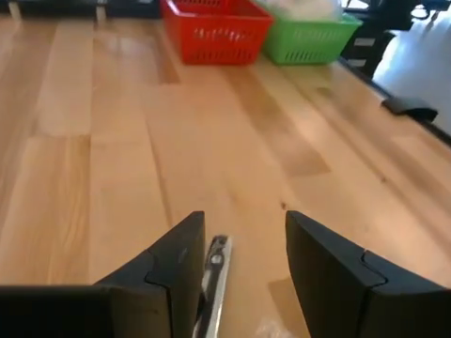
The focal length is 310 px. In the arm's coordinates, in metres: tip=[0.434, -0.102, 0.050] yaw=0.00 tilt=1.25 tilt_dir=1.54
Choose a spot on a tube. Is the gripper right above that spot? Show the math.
Tube: pixel (214, 272)
Spot straight below the gripper: (230, 308)
Error right in the image ~ -0.008 m
Error up in the image ~ 0.014 m
Image right, in the arm's axes = (cos(yaw), sin(yaw)) = (cos(0.00), sin(0.00)) = (1.000, 0.000)
Image up, in the arm's axes = (-sin(yaw), cos(yaw)) = (0.000, 1.000)
Move = error right * image right + error up * image up = -0.008 * (1.000, 0.000) + 0.014 * (0.000, 1.000) = (-0.008, 0.014) m
Goal = tip + move = (0.434, -0.102) + (-0.008, 0.014) = (0.426, -0.088) m
Length of the move = sqrt((-0.008)**2 + 0.014**2) = 0.016 m
Lined up (within 0.02 m)? 0.016 < 0.02, so yes
